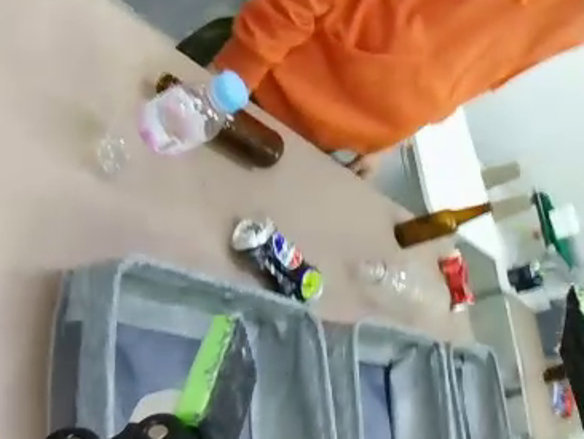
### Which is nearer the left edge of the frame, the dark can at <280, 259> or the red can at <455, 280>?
the dark can

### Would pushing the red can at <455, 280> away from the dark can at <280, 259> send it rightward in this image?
yes

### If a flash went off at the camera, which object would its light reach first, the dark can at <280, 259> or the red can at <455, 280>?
the dark can

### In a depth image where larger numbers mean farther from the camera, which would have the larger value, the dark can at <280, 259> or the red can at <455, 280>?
the red can

